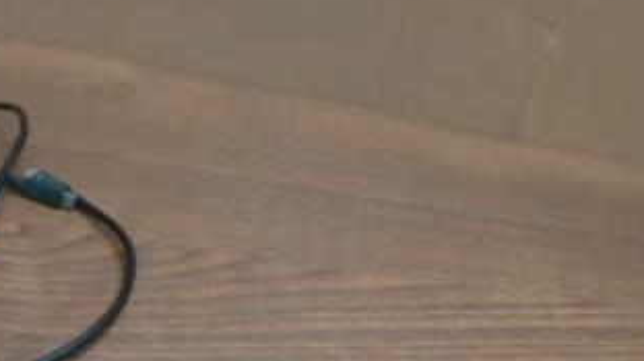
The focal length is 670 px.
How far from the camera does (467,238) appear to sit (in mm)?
485

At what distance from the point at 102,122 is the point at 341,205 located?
0.602 ft

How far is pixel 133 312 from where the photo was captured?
344 millimetres

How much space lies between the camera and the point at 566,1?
0.611 m

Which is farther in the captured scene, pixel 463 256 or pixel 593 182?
pixel 593 182

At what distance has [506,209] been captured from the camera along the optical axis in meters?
0.539

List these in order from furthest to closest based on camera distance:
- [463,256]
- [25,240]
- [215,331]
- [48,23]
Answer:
[48,23] > [463,256] > [25,240] > [215,331]

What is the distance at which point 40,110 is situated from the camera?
0.489 metres

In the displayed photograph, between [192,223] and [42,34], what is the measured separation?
0.269 meters

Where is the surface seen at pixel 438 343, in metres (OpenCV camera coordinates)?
(0.067, 0.093, 0.379)

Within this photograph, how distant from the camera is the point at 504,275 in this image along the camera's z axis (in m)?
0.457

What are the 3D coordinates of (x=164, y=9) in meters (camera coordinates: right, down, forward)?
(-0.133, -0.145, 0.578)

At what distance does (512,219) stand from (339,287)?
0.192 m

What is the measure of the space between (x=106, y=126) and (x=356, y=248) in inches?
7.95

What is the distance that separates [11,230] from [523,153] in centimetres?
46.4

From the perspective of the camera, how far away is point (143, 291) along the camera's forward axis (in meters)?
0.358

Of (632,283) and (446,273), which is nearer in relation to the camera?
(446,273)

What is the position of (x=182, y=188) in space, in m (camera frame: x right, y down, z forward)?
(-0.091, 0.005, 0.449)

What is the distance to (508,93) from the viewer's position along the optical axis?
2.136 ft

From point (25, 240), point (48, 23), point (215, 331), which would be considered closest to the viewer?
point (215, 331)

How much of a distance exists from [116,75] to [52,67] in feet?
0.159

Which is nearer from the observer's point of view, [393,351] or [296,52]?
[393,351]

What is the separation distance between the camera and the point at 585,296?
0.459 metres
